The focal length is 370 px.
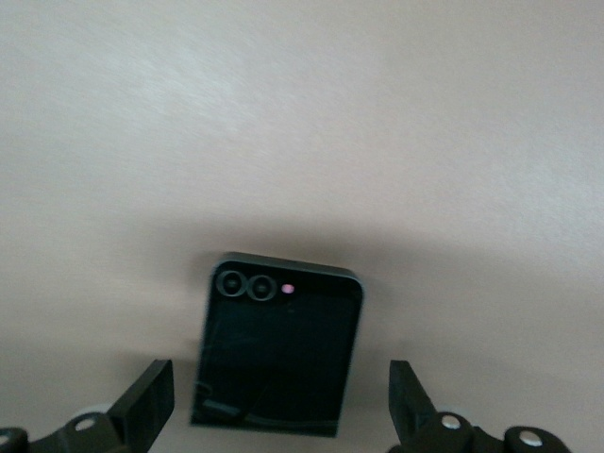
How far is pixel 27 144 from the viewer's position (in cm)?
15.9

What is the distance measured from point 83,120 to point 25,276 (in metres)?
0.077

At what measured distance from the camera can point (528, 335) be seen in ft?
0.648

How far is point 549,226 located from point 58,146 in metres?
0.240

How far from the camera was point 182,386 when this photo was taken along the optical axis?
18.2 centimetres

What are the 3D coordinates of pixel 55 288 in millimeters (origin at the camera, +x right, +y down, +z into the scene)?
(-117, 27, 169)

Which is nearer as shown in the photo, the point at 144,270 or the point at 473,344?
the point at 144,270

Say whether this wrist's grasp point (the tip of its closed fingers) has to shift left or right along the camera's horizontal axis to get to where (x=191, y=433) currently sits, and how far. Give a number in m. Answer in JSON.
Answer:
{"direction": "left", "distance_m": 0.048}

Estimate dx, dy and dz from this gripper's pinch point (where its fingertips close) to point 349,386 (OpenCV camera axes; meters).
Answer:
(0.034, 0.020, 0.027)

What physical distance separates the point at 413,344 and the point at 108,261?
15.7cm

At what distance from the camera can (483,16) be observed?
0.167m

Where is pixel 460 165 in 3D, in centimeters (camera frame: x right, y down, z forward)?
(7.6, -3.2, 17.8)

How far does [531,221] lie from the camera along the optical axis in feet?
0.611

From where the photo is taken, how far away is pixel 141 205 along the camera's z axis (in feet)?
0.549

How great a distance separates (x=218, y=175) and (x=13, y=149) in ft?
0.291

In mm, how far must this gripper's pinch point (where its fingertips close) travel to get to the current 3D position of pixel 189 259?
66

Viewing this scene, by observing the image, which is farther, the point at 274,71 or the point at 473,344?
the point at 473,344

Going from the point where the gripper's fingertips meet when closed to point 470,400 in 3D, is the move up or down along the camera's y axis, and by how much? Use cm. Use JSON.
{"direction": "down", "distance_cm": 3.2}

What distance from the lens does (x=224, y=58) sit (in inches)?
6.29

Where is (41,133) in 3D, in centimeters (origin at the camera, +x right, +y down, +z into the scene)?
(-11.5, -4.2, 15.8)

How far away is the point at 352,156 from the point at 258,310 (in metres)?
0.083

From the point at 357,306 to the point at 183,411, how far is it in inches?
4.17

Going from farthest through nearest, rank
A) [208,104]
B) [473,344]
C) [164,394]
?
[473,344]
[208,104]
[164,394]

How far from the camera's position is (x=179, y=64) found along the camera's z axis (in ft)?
0.521

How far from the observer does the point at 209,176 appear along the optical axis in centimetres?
16.7

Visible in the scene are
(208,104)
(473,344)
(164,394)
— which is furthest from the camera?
(473,344)

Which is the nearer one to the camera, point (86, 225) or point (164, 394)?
point (164, 394)
